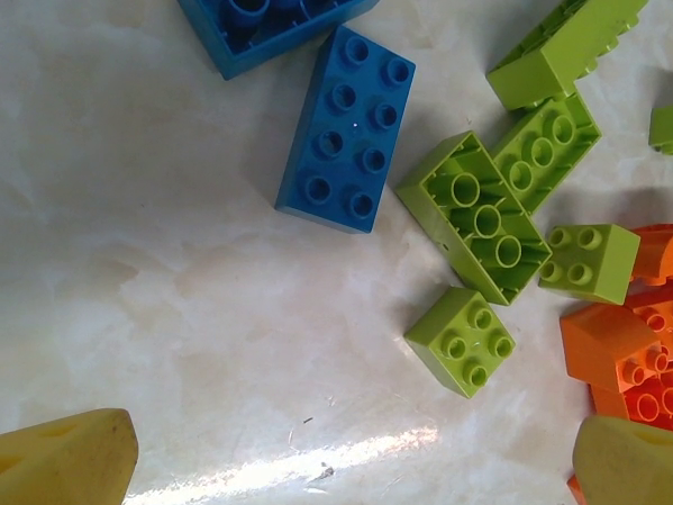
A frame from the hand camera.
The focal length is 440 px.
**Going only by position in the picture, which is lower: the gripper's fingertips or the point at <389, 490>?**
the point at <389, 490>

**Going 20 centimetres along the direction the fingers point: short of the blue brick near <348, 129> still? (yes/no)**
no

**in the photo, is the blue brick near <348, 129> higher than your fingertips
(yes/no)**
yes

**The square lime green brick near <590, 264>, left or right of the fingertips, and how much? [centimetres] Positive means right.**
+10.1

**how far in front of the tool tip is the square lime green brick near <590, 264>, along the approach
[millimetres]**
103

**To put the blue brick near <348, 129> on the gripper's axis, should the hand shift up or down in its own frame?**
up

